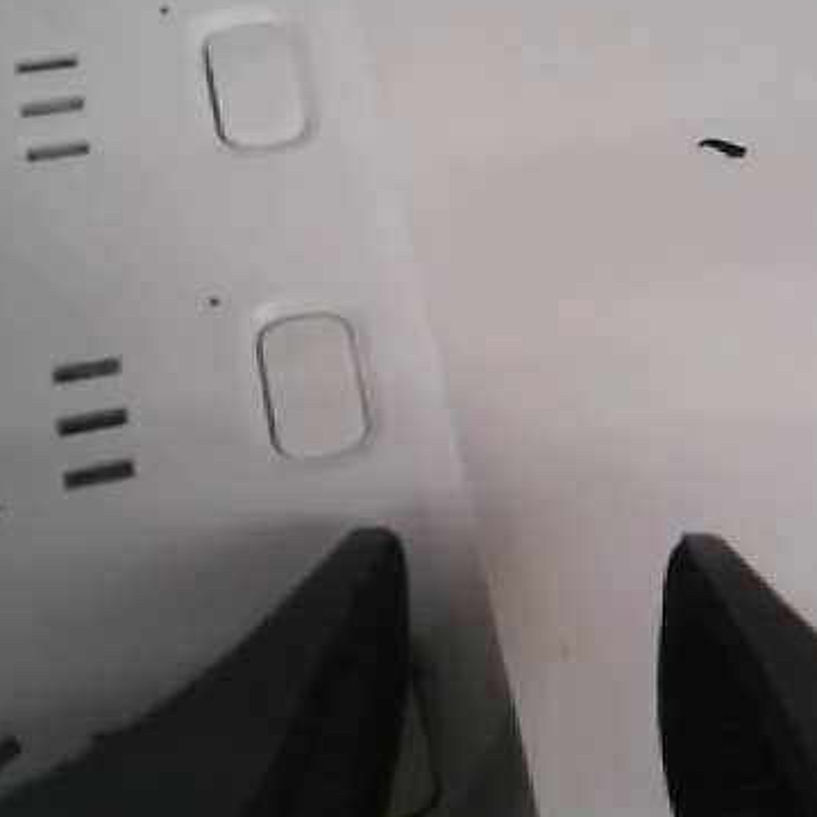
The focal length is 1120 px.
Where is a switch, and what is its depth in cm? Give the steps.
Pixel: (312, 386)
Opposite edges: (299, 314), (325, 457)
Apparent size = sqrt((325 - 299)^2 + (457 - 314)^2) = 145 px
Real size: about 1.8 cm
Depth = focal length * real size / apparent size = 1120 * 1.8 / 145 = 13.9 cm
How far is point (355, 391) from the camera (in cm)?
13.6
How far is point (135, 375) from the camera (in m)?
0.132
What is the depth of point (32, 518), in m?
0.126
